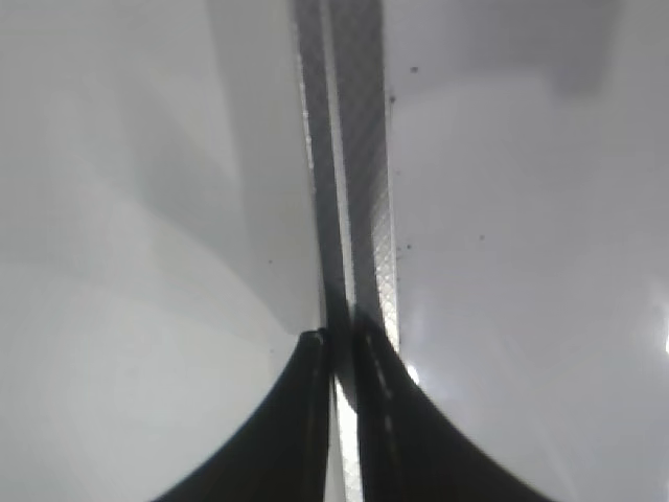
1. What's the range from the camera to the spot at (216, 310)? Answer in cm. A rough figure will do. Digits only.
13
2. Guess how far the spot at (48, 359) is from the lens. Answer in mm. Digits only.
129
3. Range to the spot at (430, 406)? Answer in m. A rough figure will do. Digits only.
0.09
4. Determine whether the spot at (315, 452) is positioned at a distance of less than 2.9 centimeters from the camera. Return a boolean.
False
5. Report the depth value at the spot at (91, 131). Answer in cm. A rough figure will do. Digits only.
11
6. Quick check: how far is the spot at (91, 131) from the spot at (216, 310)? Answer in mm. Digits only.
49
